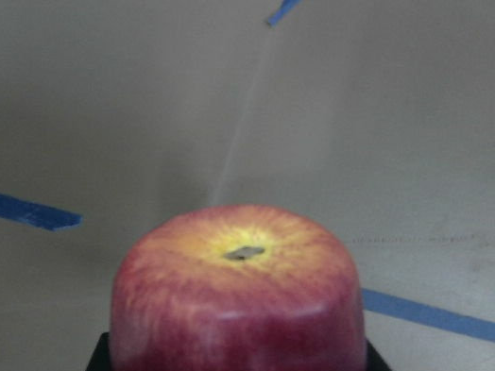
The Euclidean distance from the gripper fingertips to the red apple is 1.6 in.
